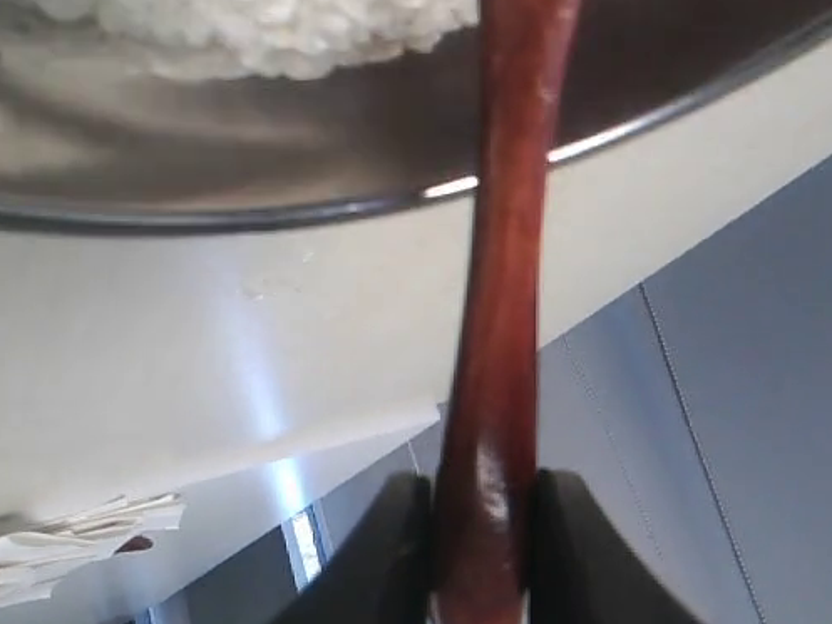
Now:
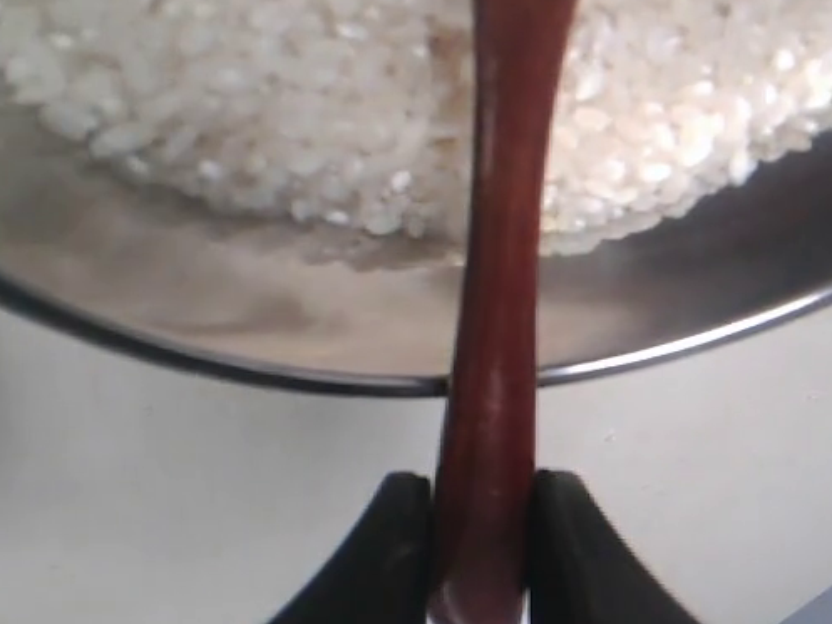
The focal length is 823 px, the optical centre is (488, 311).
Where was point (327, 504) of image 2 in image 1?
out of view
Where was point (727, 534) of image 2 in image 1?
[445, 311]
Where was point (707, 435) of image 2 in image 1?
[432, 221]
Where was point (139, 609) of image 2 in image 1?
out of view
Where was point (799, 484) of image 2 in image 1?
hidden
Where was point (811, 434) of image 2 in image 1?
hidden
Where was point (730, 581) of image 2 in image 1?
[445, 350]
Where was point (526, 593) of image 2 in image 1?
on the gripper
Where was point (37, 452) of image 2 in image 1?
out of view
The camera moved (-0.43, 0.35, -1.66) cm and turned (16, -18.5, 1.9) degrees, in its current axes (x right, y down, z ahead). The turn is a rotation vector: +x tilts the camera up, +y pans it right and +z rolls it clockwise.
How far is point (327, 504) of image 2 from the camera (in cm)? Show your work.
In image 1: out of view, so can't triangulate
Depth ≈ 27.2 cm
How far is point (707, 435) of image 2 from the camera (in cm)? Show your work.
In image 1: (432, 221)
Lens distortion: small
With the camera's turn undone = (432, 221) rotated by (-16, 18.5, -1.9) degrees = (706, 453)
Shift in y = 453 - 435 = 18 px
Pixels from centre = 453 - 311 = 142 px
Depth = (focal length · move down - pixels from centre · move ahead) / shift = (823 · 0.35 - 142 · (-1.66)) / 18 = (288.05 - (-235.72)) / 18 = 523.77 / 18 = 29.1 cm
